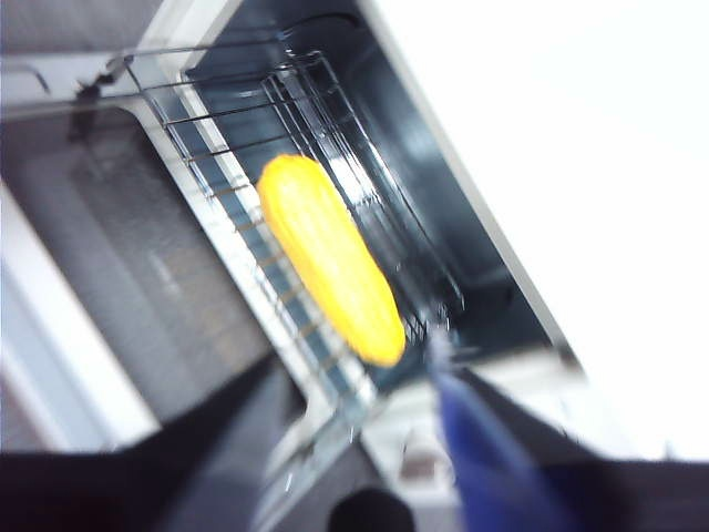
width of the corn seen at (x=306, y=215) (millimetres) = 42
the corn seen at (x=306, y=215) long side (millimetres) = 137
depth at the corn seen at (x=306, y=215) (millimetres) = 274
